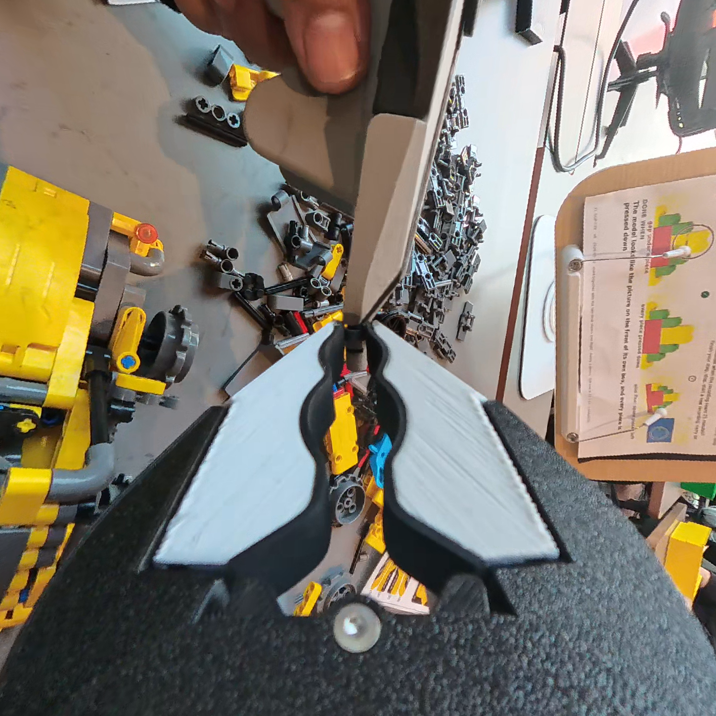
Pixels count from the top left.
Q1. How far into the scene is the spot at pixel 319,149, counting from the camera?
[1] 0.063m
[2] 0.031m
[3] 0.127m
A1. 3

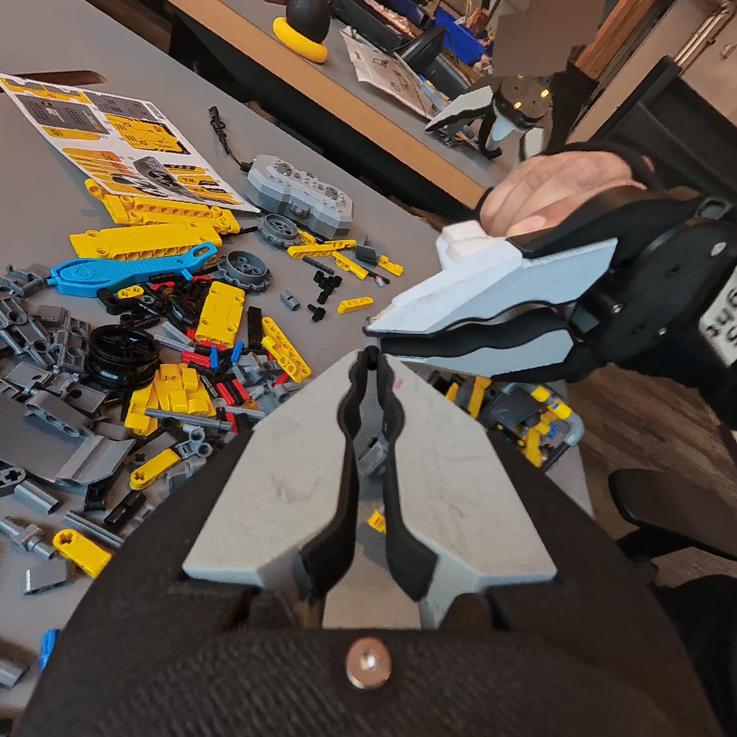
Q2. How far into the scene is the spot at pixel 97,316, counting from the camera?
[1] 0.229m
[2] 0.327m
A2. 1

